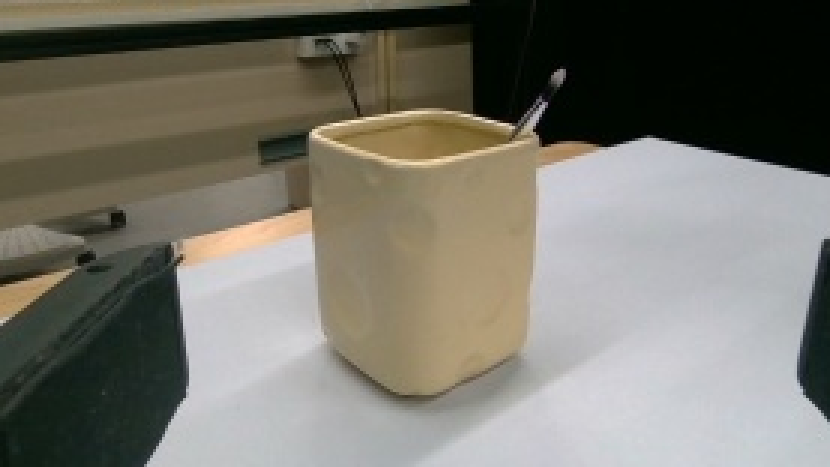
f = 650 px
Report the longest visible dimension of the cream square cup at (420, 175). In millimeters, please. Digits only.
137

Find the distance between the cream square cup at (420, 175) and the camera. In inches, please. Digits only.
9

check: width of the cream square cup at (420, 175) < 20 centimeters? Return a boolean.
true

